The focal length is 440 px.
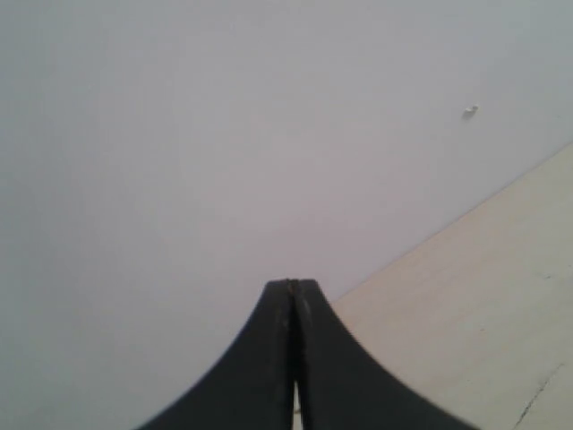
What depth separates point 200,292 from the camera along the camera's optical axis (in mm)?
716

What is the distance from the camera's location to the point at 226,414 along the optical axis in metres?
0.06

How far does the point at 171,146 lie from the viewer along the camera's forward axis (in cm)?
63.8

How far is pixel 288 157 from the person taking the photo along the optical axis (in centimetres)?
64.1

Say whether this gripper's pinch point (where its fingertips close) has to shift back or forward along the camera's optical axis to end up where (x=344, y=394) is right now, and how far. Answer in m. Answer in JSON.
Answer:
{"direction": "back", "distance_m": 0.053}

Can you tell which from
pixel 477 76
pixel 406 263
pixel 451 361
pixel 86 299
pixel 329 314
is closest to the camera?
pixel 329 314

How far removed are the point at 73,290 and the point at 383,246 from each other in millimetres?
503

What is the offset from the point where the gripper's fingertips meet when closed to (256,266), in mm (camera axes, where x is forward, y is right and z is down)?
(583, -47, 82)

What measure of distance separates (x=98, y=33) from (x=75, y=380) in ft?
1.92

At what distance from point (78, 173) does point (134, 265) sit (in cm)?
16.5

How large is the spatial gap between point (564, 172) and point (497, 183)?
0.09 meters

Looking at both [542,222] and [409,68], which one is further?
[409,68]

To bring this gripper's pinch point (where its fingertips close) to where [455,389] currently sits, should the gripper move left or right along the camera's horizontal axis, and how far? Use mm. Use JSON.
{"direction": "right", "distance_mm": 154}

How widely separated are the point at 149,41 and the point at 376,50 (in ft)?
1.00

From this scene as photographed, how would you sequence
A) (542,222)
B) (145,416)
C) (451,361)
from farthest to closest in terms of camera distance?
(145,416), (542,222), (451,361)

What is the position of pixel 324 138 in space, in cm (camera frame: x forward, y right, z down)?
(63.1, 5.7, -8.1)

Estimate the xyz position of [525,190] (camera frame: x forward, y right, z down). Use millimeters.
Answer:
(604, 327, -6)

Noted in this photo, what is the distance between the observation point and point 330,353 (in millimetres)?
80

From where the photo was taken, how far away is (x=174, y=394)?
76.7 cm

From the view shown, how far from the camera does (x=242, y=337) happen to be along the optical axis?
0.286 ft

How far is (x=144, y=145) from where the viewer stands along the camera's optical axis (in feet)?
2.09

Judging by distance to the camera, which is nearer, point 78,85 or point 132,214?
point 78,85

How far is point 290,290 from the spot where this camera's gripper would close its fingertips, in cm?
1.5

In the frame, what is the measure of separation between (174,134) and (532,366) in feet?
1.65

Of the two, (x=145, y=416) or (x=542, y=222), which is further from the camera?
(x=145, y=416)

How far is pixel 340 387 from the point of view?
0.226 feet

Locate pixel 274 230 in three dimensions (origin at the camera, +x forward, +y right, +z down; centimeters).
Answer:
(68.1, -1.6, 5.5)
